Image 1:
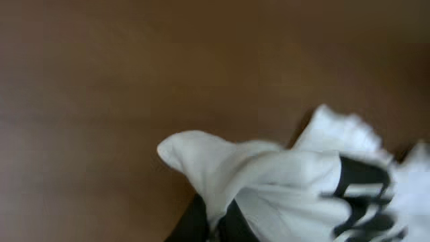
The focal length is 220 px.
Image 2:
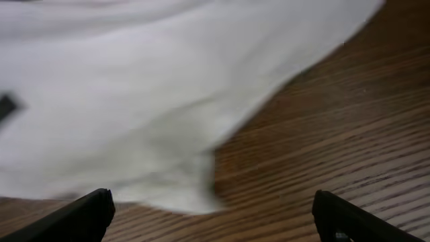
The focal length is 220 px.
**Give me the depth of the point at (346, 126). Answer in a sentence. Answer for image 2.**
From the lens, the point at (346, 126) is about 0.172 m away.

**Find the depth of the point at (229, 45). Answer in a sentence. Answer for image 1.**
The point at (229, 45) lies at roughly 0.241 m from the camera.

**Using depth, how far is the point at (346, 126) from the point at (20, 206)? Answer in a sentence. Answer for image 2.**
Taking depth into account, the point at (346, 126) and the point at (20, 206) are 0.279 m apart.

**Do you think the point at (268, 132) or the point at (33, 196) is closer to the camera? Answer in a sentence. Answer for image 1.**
Between the point at (268, 132) and the point at (33, 196), the lens is nearest to the point at (33, 196).

